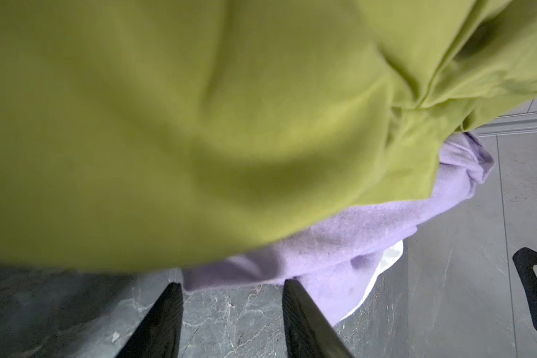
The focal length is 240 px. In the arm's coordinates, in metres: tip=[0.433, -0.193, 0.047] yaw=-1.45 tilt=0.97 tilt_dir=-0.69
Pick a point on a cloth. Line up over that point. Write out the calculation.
Cloth: at (332, 255)
Where the gripper would land: (232, 301)
Gap right in the picture: about 0.038 m
Gap up in the picture: about 0.014 m
Picture right, in the arm's axes = (cos(yaw), sin(yaw)) = (cos(-1.45), sin(-1.45)) = (0.121, -0.993)
Picture up, in the arm's axes = (-sin(yaw), cos(yaw)) = (0.993, 0.121)
Move = gap right * picture right + gap up * picture up = 0.038 * (0.121, -0.993) + 0.014 * (0.993, 0.121) = (0.018, -0.036) m
New position = tip + move = (0.433, -0.193) + (0.018, -0.036) = (0.451, -0.229) m
Length of the move = sqrt(0.018^2 + (-0.036)^2) = 0.040 m
Lined up already (within 0.02 m)? 0.040 >= 0.02, so no
